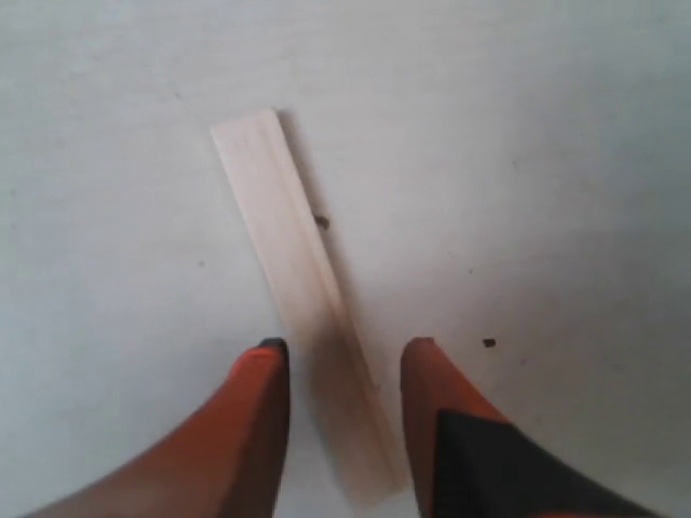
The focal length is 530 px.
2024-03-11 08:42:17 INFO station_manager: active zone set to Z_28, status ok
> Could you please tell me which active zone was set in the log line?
Z_28
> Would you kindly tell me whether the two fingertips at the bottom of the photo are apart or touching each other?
The two fingertips are apart, with a gap between them.
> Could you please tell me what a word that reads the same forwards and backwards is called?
A palindrome
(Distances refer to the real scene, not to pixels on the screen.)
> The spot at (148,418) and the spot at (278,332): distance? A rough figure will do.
4 centimeters
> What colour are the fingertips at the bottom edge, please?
Reddish-orange
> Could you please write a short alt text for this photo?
A gripper reaches towards a flat, straight stick lying on a plain surface.
